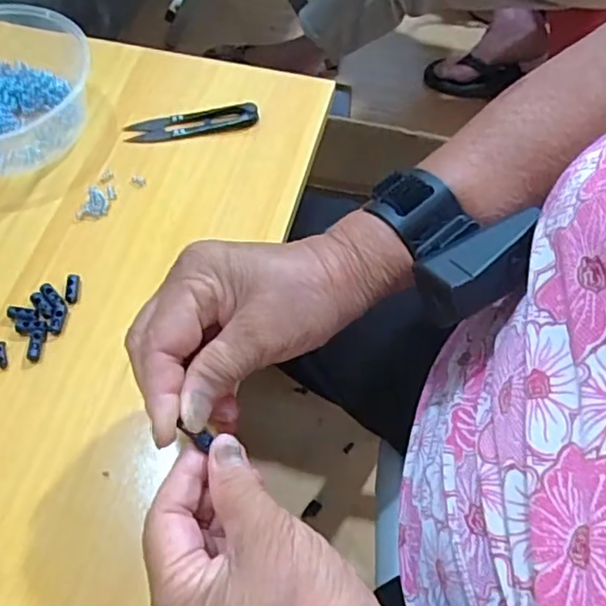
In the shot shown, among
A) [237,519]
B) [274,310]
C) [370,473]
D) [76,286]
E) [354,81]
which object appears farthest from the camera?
[354,81]

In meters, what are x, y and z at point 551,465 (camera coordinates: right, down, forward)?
(0.087, 0.057, 0.216)

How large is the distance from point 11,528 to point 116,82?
34.9cm

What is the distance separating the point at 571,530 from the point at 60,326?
0.31 metres

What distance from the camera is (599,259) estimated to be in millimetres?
221

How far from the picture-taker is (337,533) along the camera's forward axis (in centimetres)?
80.2

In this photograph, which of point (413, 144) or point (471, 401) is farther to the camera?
point (413, 144)

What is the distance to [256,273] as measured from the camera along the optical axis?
0.28m

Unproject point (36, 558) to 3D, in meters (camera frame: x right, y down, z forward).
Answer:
(-0.140, 0.134, 0.323)

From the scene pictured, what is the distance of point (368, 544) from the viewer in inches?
31.29

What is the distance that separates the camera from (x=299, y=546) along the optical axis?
0.797 ft

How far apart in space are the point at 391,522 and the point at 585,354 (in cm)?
27.8

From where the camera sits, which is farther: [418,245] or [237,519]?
[418,245]

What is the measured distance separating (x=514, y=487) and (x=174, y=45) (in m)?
1.23

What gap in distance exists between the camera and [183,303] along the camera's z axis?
27.6cm

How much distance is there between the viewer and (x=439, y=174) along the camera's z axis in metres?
0.32

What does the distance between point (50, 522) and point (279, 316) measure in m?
0.18

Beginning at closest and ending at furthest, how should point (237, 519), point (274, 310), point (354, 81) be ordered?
point (237, 519) → point (274, 310) → point (354, 81)

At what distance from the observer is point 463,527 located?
0.890 feet

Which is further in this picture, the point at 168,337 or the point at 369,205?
the point at 369,205

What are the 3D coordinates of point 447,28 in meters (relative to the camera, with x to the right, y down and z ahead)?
(0.308, -0.586, 1.320)

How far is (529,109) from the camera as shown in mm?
314

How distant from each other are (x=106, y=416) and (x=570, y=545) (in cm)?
26.0
